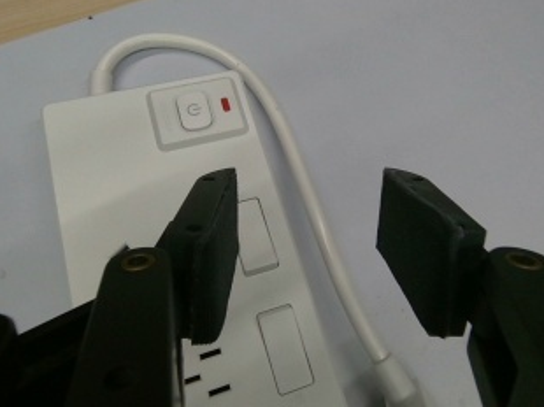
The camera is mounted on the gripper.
[request] is the power button thinner than 3 centimeters across
Answer yes or no.
[reply] Yes.
[request] What's the camera's distance to the power button (centimeters)? Number only.
[reply] 16.3
[request] camera to the power strip distance pls
Use centimeters. Number only.
[reply] 15.7
